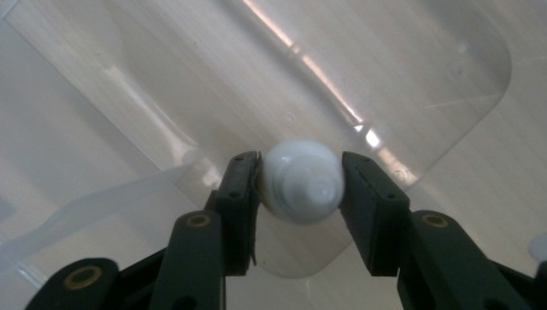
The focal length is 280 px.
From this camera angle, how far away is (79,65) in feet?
0.49

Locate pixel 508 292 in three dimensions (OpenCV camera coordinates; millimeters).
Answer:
(40, 24, 48)

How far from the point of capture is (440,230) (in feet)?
0.21

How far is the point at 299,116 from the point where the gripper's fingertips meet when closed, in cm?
4.7

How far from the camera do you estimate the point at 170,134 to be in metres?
0.15

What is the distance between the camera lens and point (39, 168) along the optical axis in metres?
0.15

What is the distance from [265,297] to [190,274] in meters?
0.12

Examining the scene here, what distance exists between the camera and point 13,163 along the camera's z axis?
0.15m

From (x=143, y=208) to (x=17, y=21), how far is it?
4.63 inches

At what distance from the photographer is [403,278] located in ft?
0.23

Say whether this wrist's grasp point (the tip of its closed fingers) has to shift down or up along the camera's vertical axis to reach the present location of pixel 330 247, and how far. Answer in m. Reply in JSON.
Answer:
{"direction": "down", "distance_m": 0.045}

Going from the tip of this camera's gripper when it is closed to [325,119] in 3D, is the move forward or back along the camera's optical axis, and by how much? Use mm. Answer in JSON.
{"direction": "forward", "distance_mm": 38}

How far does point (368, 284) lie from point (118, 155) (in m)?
0.16

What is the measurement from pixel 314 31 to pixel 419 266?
0.12 m

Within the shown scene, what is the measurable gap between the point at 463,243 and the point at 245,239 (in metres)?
0.05

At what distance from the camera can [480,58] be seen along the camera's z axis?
14.7cm

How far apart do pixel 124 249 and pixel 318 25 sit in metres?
0.16

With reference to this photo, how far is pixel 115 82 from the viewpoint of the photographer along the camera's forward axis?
14.9cm

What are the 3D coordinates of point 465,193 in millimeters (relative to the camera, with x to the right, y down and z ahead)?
(107, 21, 155)

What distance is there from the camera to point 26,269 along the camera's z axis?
159 millimetres

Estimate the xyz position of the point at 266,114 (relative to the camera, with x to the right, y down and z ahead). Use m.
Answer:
(-0.004, -0.022, 0.150)

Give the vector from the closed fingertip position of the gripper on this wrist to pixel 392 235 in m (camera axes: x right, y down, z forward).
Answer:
(0.023, 0.015, -0.038)
